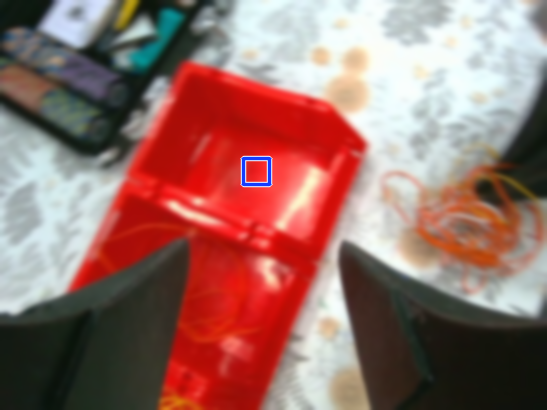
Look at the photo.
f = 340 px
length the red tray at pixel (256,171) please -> 18 cm.
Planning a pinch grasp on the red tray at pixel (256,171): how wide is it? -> 12 cm.
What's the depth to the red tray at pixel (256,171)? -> 35 cm.
